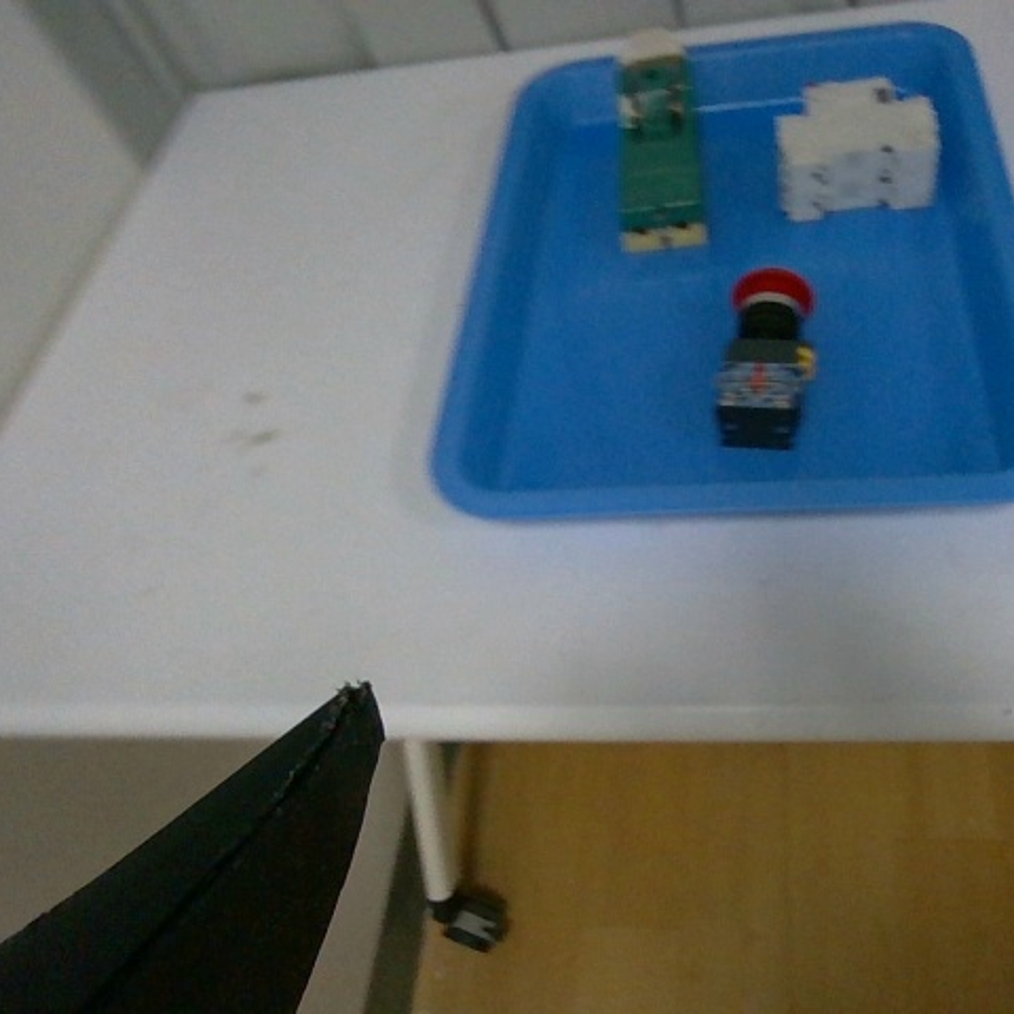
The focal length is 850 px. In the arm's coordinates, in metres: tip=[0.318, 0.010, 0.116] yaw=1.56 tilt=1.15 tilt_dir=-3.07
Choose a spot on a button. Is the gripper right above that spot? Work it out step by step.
Button: pixel (763, 370)
Where the gripper would land: (750, 961)
Offset right in the picture ≈ 0.022 m
Offset up in the picture ≈ 0.219 m
Picture right, in the arm's axes = (cos(yaw), sin(yaw)) = (cos(1.56), sin(1.56)) = (0.011, 1.000)
Picture up, in the arm's axes = (-sin(yaw), cos(yaw)) = (-1.000, 0.011)
Move = offset right * picture right + offset up * picture up = 0.022 * (0.011, 1.000) + 0.219 * (-1.000, 0.011) = (-0.219, 0.024) m
New position = tip + move = (0.318, 0.010) + (-0.219, 0.024) = (0.099, 0.034) m
Distance to move = sqrt((-0.219)^2 + 0.024^2) = 0.220 m
Lined up (within 0.02 m)? 0.220 >= 0.02, so no
